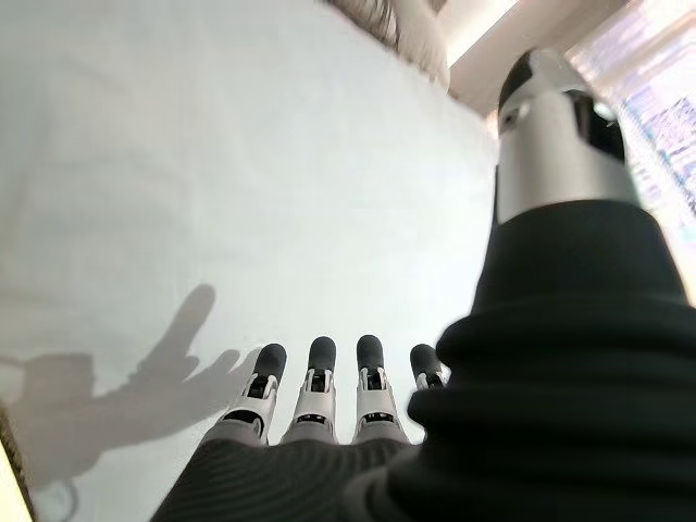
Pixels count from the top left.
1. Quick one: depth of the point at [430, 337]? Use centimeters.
roughly 35.8 cm
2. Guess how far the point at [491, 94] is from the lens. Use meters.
roughly 2.802 m
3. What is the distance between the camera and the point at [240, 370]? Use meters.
roughly 0.284 m
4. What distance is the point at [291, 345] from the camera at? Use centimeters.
roughly 28.4 cm
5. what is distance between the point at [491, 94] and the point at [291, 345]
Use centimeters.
roughly 316.7 cm
